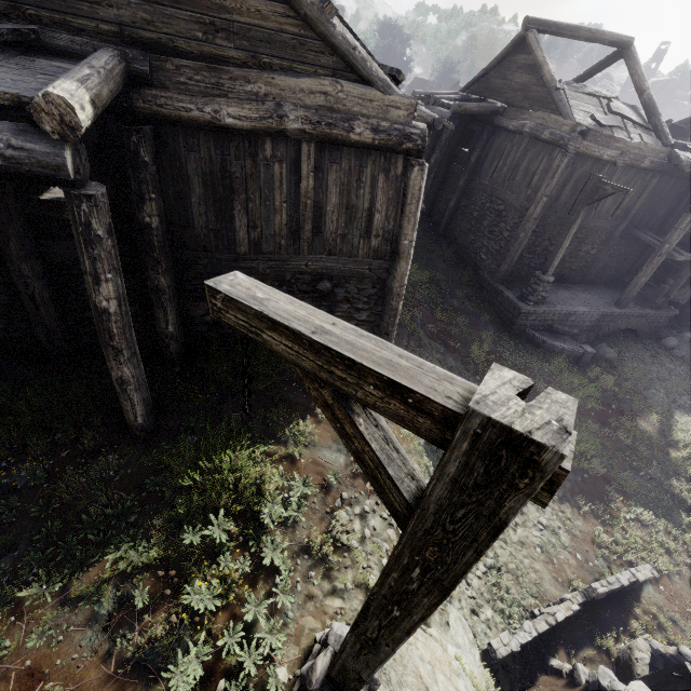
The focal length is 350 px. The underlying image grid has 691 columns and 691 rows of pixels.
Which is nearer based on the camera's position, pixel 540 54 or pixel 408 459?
pixel 408 459

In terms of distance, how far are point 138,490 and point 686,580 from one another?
12.5m

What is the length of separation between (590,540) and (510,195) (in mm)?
12702

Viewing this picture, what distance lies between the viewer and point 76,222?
13.3 ft

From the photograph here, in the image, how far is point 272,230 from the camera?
6.62 meters

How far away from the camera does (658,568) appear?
855 centimetres

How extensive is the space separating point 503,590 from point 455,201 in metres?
16.3

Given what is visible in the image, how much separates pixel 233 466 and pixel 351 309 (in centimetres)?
414

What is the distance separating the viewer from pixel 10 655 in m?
3.73

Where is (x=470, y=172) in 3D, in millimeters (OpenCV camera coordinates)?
(6040, -8393, 16734)

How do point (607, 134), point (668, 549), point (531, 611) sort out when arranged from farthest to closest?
point (607, 134), point (668, 549), point (531, 611)

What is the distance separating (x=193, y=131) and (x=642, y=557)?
44.6 ft

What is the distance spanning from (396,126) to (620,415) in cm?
1274

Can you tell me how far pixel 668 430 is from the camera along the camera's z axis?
1251 cm

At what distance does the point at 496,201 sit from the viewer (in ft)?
50.5

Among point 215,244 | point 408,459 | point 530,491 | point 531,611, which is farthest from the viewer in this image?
point 531,611

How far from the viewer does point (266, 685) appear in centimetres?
388

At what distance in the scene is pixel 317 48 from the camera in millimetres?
5219

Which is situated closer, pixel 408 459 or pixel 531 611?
pixel 408 459

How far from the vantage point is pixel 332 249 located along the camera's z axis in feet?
23.2

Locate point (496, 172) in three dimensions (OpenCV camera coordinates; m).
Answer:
(6.74, -7.75, 15.46)

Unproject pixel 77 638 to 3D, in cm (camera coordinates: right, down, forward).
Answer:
(-304, 332, 392)

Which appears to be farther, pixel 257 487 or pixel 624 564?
pixel 624 564
